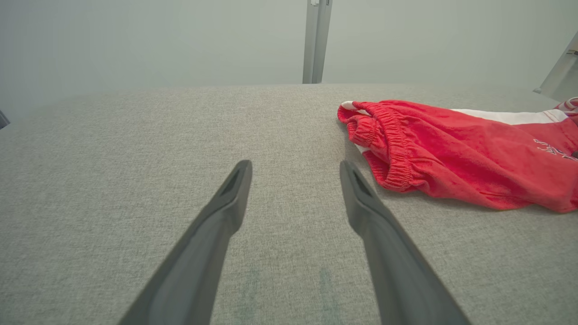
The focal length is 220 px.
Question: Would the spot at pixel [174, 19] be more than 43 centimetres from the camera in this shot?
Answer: yes

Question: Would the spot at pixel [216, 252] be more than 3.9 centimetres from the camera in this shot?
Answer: yes

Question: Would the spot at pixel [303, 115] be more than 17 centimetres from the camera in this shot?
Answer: yes

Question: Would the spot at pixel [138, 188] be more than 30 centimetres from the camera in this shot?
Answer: no

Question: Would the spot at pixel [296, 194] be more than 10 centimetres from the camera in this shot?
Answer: yes

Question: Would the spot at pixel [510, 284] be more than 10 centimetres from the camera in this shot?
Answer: yes

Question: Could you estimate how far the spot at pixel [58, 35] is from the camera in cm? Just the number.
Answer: 54.4

